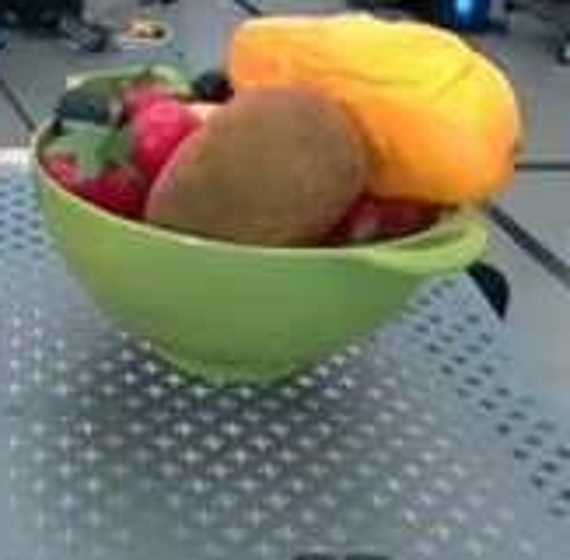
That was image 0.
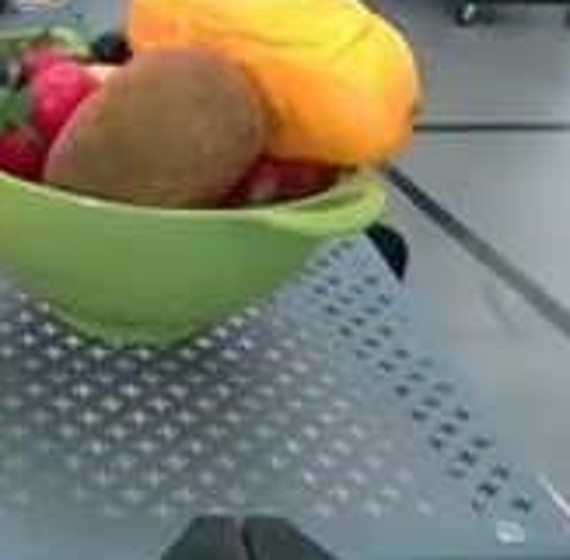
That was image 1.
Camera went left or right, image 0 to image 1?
Right.
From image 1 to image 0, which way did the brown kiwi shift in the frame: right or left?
Right.
